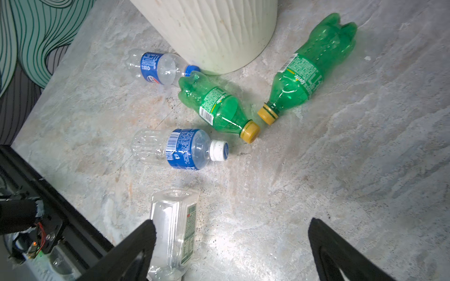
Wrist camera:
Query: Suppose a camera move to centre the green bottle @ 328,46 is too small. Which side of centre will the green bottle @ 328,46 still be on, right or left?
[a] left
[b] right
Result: [b] right
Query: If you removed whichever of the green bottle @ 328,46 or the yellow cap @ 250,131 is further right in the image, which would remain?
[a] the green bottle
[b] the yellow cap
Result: [b] the yellow cap
